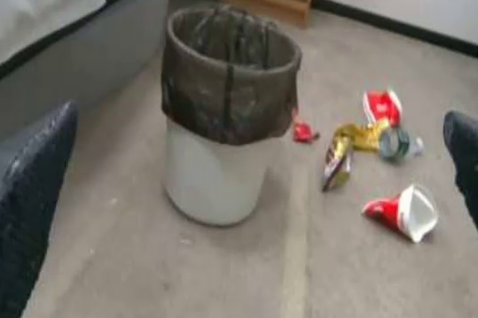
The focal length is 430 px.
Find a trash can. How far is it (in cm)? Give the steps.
Location: (207, 145)
Edge pixels: (163, 111), (291, 122)
Size in the image = √((291 − 163)² + (122 − 111)²) = 128 px
Physical size ≈ 23.2 cm
Depth = focal length × physical size / size in the image = 430 × 23.2 / 128 = 77.9 cm
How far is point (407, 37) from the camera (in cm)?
200.8
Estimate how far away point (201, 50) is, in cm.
89.8
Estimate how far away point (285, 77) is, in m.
0.735
